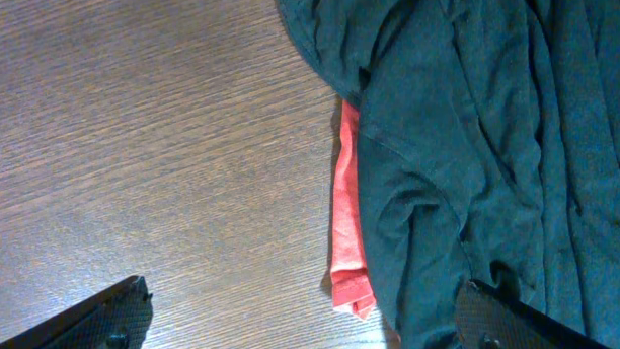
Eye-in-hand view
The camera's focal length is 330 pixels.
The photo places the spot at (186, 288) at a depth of 22.0 cm.
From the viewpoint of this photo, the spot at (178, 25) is 19.1 cm away.
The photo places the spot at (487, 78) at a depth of 19.5 cm.
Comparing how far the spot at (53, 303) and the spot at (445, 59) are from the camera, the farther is the spot at (53, 303).
